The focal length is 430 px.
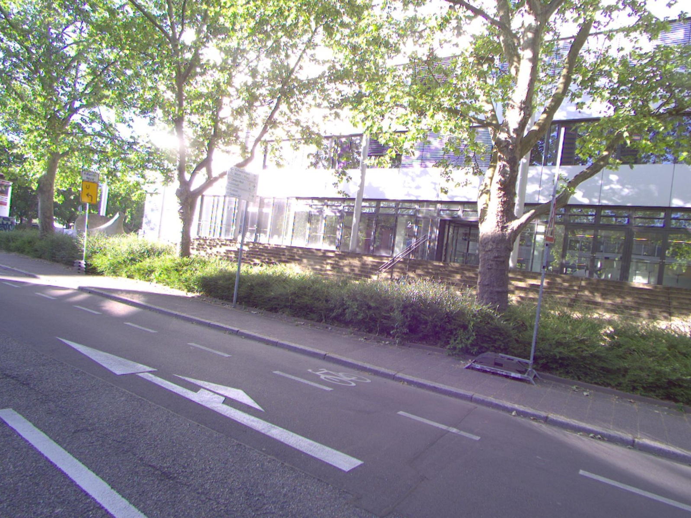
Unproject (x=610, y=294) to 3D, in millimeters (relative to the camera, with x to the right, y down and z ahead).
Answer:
(8532, 1094, 13387)

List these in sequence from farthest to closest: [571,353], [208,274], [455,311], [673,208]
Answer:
[673,208] → [208,274] → [455,311] → [571,353]

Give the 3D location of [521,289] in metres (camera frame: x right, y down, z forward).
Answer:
(6.16, 1.00, 14.58)

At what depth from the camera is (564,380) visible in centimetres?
706

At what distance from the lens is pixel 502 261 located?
8.43m

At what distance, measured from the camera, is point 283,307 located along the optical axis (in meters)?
10.8

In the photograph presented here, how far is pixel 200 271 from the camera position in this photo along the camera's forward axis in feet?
43.4

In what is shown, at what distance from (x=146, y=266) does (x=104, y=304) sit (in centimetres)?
378

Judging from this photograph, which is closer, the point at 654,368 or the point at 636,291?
the point at 654,368

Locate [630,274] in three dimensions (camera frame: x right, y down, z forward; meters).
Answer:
(12.00, 0.63, 17.50)

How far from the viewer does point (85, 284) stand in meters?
12.9

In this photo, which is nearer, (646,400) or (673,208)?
(646,400)

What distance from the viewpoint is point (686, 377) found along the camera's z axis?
6280 millimetres

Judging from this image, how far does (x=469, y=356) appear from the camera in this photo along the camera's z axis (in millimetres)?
7966

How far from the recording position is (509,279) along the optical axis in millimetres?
8623

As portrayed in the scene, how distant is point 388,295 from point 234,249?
15499mm

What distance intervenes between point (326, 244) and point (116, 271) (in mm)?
17095

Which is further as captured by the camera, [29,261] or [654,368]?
[29,261]

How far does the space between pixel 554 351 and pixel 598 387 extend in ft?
2.73

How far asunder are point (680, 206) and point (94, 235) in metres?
23.9

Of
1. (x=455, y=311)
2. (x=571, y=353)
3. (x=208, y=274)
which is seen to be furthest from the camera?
(x=208, y=274)

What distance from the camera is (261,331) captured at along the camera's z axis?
8.87 metres

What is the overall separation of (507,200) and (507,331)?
257 centimetres
